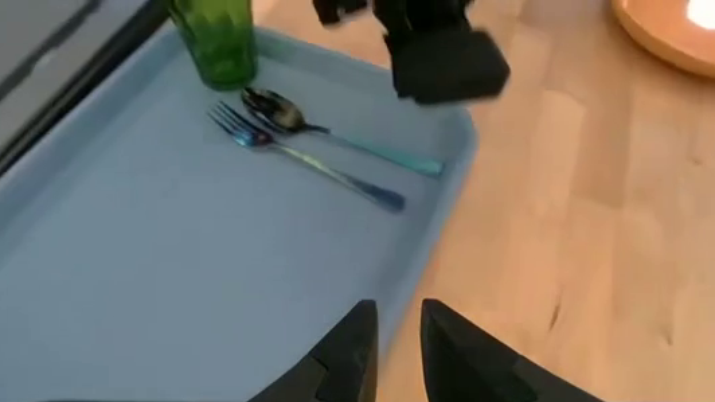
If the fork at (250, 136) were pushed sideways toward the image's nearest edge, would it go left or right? left
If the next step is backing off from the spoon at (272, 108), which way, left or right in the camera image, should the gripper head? right
